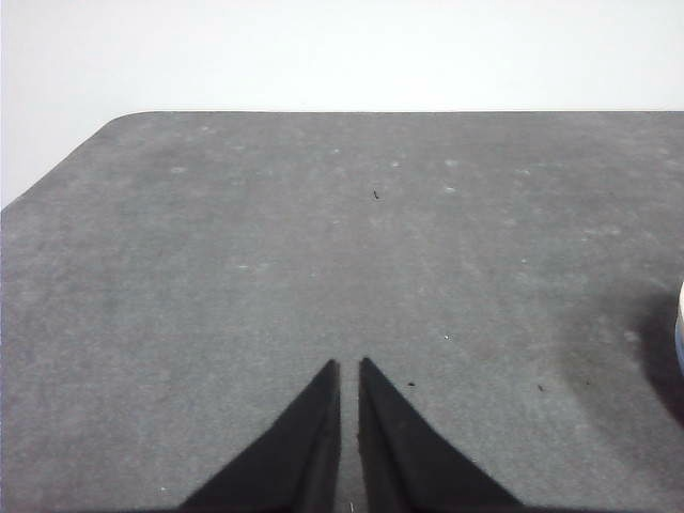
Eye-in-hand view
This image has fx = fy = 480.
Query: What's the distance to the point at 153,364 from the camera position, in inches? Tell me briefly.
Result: About 11.4 in from the camera.
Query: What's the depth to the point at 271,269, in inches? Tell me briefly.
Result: Close to 14.7 in.
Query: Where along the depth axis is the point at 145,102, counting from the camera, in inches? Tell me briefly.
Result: Depth: 27.8 in.
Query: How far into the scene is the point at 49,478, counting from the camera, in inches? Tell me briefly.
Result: Around 8.9 in.
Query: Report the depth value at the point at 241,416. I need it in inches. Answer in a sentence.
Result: The depth is 10.1 in.
